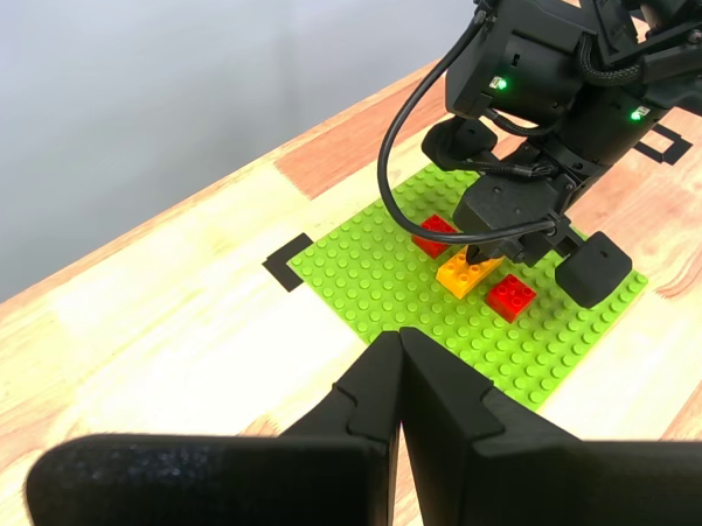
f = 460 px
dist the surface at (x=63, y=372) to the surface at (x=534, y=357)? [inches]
Roughly 16.1 in in a straight line.

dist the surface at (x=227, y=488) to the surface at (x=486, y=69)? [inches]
Roughly 11.8 in in a straight line.

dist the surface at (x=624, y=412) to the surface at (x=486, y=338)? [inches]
Roughly 4.9 in in a straight line.

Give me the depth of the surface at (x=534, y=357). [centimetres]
40.1 cm from the camera.

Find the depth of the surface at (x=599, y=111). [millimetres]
302 mm from the camera.

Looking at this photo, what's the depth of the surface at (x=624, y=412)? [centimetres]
The surface at (x=624, y=412) sits about 37.8 cm away.

